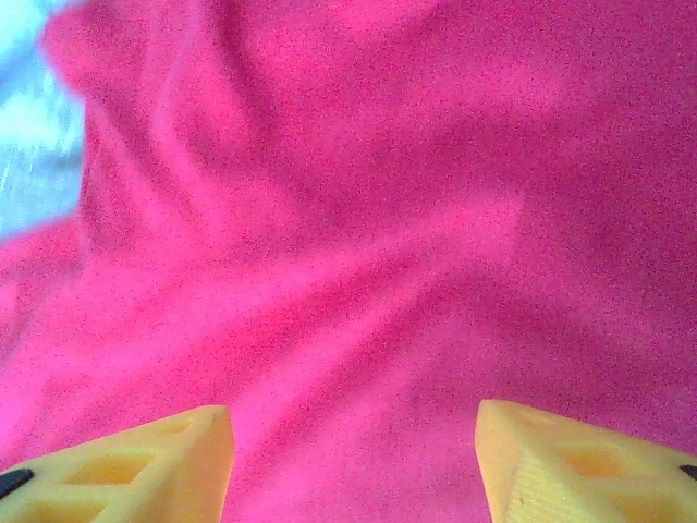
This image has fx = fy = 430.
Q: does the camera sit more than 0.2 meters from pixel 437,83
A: No.
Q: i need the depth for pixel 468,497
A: 11.2 centimeters.
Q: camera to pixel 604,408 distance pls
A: 9.6 centimeters.
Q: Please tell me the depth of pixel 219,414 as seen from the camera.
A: 8.7 centimeters.
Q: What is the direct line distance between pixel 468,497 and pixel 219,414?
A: 7.1 centimeters.
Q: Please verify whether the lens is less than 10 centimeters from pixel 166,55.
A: No.
